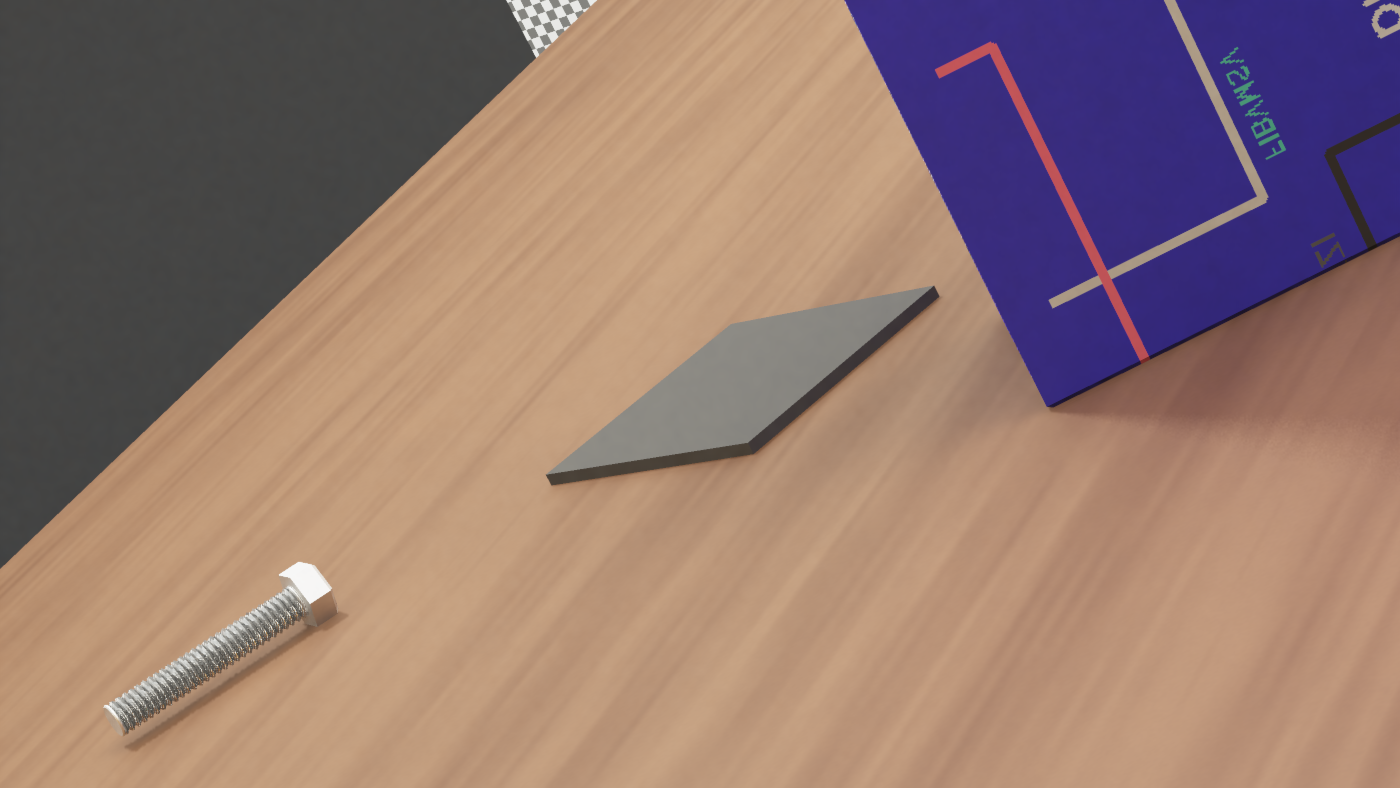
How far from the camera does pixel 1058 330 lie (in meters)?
0.628

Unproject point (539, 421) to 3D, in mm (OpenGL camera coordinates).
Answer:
(-28, -5, -757)

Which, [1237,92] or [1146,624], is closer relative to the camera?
[1146,624]

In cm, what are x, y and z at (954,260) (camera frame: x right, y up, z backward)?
(4.2, 2.2, -72.6)

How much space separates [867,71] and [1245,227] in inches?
10.34

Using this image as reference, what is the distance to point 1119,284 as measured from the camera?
2.055ft

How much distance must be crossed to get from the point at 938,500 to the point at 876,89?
25.6 centimetres

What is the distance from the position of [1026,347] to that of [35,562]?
27.4 centimetres

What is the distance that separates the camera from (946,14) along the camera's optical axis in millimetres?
614

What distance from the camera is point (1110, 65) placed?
618mm

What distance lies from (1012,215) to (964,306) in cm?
7.7

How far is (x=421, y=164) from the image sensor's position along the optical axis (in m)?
1.393

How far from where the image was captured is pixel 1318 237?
626 millimetres

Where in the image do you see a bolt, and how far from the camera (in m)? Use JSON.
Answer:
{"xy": [227, 646], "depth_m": 0.701}

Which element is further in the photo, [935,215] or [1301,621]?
[935,215]

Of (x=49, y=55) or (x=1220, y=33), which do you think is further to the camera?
(x=49, y=55)

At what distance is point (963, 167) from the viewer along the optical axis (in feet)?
2.035

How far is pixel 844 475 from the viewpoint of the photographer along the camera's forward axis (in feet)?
2.128
